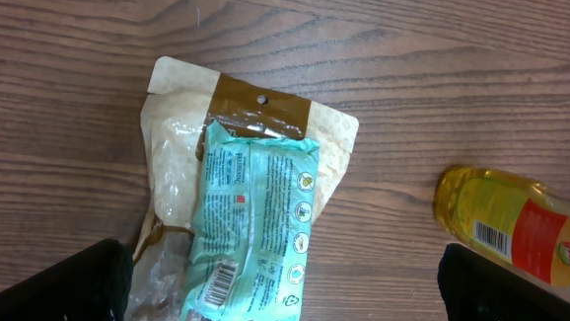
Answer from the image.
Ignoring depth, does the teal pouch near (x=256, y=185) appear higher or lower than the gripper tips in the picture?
higher

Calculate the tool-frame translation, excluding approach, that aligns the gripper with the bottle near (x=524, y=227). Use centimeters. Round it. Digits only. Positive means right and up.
[+15, -6]

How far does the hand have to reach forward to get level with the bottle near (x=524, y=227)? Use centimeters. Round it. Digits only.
9

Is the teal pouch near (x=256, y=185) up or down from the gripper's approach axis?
down

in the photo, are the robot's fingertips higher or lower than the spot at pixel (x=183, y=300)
higher

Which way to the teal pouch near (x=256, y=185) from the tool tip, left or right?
left

